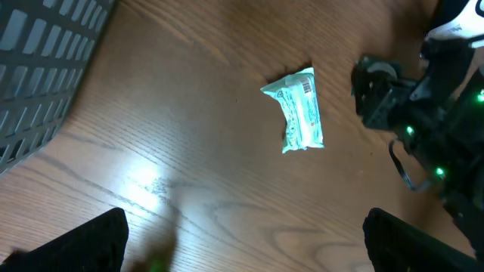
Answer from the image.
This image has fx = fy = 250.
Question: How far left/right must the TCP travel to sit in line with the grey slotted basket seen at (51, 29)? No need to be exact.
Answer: Left 6 inches

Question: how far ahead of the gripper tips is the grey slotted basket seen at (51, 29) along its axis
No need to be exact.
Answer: 5 inches

